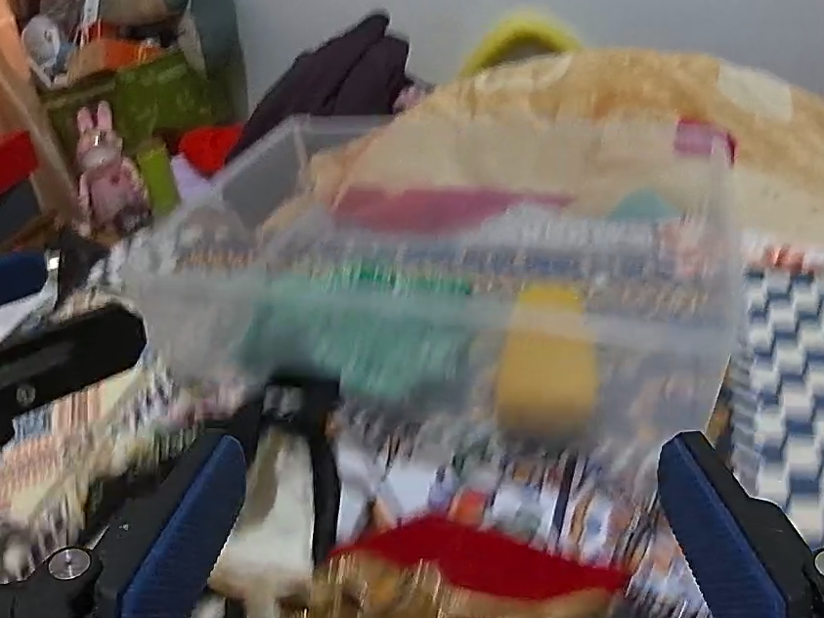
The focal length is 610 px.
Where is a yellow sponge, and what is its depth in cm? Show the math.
Position in the image: (549, 385)
Opposite edges: (500, 359), (595, 359)
Size in the image = 595 - 500 = 95 px
Physical size ≈ 3.2 cm
Depth = focal length * physical size / size in the image = 610 * 3.2 / 95 = 20.5 cm
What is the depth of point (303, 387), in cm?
24.1
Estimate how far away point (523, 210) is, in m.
0.344
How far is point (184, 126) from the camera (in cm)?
162.8
